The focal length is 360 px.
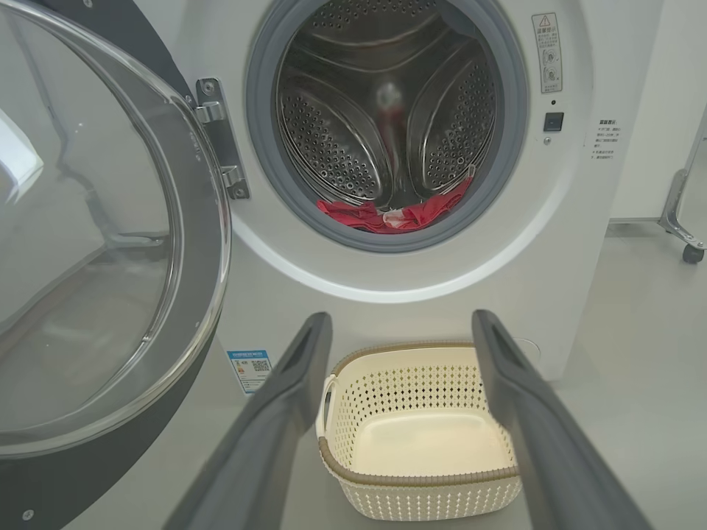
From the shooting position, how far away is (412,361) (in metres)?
0.553

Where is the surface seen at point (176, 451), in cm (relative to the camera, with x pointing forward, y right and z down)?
(48.6, -23.3, 24.7)

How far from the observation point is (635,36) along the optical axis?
0.338m

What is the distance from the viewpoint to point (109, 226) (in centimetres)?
31.2

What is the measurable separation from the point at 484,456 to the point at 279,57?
573 millimetres

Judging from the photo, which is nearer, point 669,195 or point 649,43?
point 649,43

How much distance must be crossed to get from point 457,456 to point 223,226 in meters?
0.441

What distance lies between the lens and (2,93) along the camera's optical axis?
0.221 meters

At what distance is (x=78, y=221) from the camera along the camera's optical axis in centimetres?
28.9

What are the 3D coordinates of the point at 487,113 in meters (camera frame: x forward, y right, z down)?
(0.413, 0.157, -0.177)

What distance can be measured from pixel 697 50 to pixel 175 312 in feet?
4.054

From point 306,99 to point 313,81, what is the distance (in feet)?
0.073

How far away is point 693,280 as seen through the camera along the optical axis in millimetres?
813

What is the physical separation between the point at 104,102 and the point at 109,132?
2.2 centimetres

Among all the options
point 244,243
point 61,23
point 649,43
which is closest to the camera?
point 61,23

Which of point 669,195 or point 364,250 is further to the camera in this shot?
point 669,195

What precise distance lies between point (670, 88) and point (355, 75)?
3.008 feet

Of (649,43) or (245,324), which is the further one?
(245,324)

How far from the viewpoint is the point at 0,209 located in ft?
0.769

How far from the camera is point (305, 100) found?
1.554 ft

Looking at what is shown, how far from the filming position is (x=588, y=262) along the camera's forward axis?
462 millimetres

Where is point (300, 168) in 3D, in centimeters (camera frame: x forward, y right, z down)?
(46.6, -6.5, -12.0)

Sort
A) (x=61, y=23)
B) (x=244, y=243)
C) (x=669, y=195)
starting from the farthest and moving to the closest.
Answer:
(x=669, y=195) > (x=244, y=243) > (x=61, y=23)
